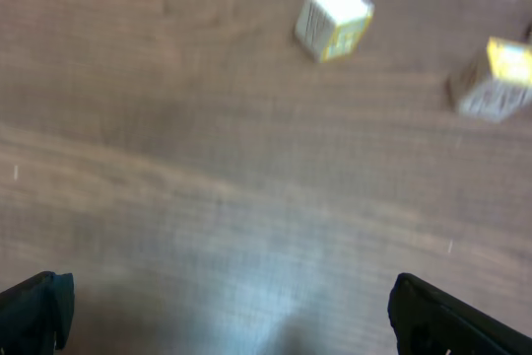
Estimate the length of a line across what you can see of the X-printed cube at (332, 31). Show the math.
Actual span ≈ 4.4 cm
Edge pixels: (296, 31), (365, 31)
Span in the image = 365 − 296 = 69 px
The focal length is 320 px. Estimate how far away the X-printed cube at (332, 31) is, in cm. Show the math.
Depth = focal length × actual span ÷ span in the image = 320 × 4.4 ÷ 69 = 20.4 cm
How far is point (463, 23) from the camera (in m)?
0.255
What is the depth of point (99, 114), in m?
0.172
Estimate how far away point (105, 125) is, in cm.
16.9
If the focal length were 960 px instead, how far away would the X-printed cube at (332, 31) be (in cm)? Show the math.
Depth = focal length × actual span ÷ span in the image = 960 × 4.4 ÷ 69 = 61.2 cm
